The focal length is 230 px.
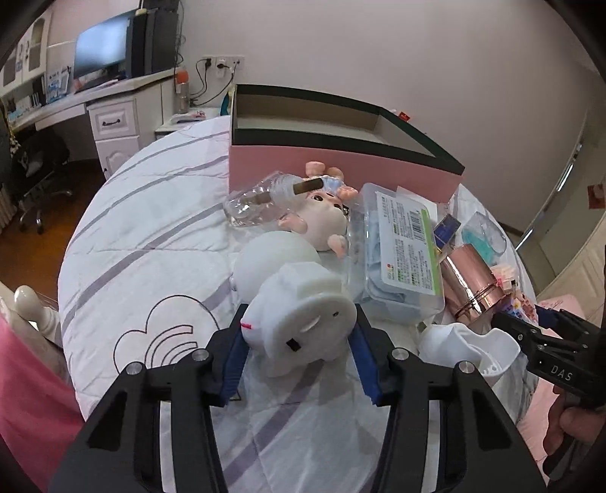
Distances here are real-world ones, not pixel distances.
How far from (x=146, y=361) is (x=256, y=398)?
5.9 cm

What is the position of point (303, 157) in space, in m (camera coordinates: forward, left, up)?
(0.184, -0.005, 0.076)

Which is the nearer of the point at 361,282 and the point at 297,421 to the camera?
the point at 297,421

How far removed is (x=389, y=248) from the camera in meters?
0.127

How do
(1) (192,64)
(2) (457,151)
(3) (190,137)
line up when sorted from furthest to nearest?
(2) (457,151) > (1) (192,64) > (3) (190,137)

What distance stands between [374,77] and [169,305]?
1514 millimetres

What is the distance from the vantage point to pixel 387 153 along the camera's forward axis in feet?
0.648

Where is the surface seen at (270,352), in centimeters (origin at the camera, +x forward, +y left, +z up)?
(8.6, 1.1, -4.1)

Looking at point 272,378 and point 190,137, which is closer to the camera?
point 272,378

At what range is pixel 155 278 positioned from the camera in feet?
0.398

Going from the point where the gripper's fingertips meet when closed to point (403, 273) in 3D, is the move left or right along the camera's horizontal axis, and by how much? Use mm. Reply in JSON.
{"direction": "right", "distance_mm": 60}

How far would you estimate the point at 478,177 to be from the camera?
1.512 meters

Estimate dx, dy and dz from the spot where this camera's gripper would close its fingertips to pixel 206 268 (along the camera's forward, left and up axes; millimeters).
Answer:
(4, 55, 23)

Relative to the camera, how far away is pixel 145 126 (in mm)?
807

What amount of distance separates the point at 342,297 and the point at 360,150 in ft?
0.502

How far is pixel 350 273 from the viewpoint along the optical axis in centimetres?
14.4

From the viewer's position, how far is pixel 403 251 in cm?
12.9

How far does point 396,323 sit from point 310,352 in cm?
7.0

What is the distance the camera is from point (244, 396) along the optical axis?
91 mm

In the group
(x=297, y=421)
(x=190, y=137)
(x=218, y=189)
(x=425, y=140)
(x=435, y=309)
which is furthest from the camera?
(x=425, y=140)

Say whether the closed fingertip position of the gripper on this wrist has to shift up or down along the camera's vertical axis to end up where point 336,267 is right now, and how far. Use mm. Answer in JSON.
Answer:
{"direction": "up", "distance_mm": 23}

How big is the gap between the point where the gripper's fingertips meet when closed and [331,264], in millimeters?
43

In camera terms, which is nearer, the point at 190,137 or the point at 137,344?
the point at 137,344

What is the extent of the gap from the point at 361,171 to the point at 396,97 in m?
1.400

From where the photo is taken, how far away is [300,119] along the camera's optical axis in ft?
1.177

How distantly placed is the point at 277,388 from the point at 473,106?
1.956 m

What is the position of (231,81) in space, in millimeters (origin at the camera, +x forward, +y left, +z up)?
(1055, 378, 973)
